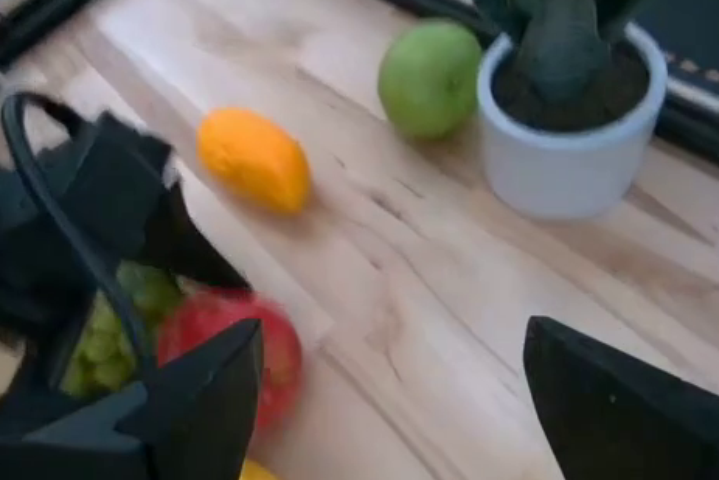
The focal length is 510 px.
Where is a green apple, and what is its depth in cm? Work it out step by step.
Position in the image: (429, 66)
Edges: (421, 137), (435, 21)
Apparent size = sqrt((435 - 421)**2 + (137 - 21)**2) = 117 px
Actual size ~ 7.3 cm
Depth = focal length * actual size / apparent size = 510 * 7.3 / 117 = 31.8 cm
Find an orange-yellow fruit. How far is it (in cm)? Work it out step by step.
Position in the image: (249, 151)
Edges: (238, 194), (273, 123)
Apparent size = sqrt((273 - 238)**2 + (194 - 123)**2) = 79 px
Actual size ~ 5.4 cm
Depth = focal length * actual size / apparent size = 510 * 5.4 / 79 = 34.9 cm
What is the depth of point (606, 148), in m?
0.248
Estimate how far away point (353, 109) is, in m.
0.399
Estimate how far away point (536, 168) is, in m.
0.271
